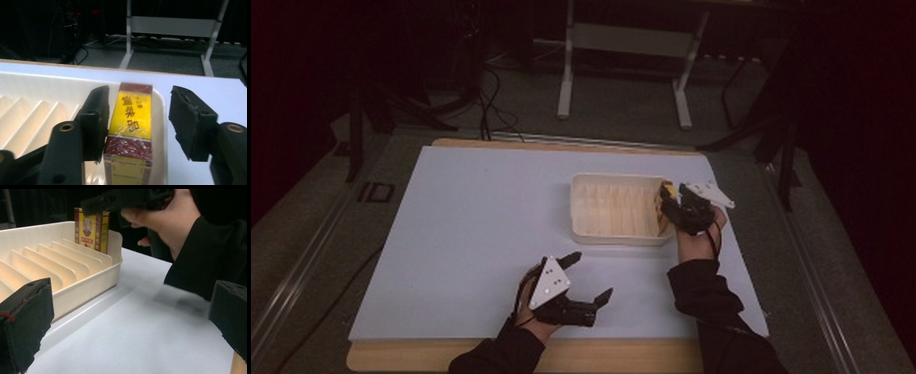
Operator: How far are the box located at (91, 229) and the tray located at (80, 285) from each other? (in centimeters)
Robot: 12.0cm
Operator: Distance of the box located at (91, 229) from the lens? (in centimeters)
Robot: 31.0cm
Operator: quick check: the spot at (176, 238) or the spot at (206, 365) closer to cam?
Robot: The spot at (206, 365)
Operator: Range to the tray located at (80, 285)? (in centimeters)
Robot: 23.8cm
